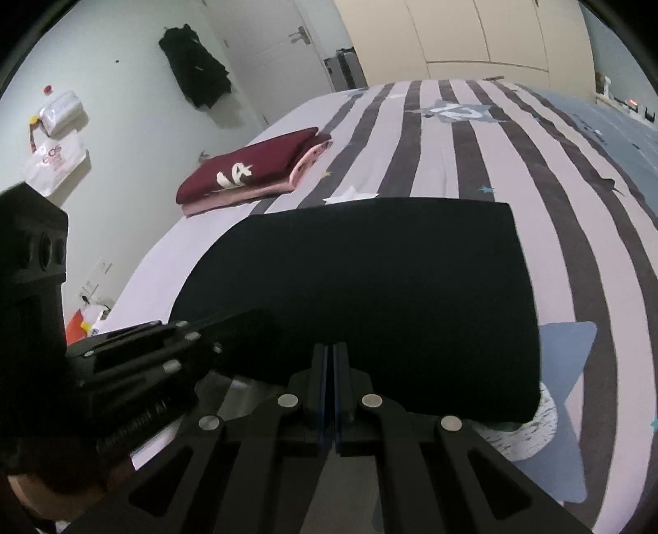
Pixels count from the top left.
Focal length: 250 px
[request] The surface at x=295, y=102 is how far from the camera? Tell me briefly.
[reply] About 200cm from the camera.
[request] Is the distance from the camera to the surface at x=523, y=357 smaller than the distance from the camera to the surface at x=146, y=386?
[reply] no
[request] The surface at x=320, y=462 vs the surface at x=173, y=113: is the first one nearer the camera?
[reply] yes
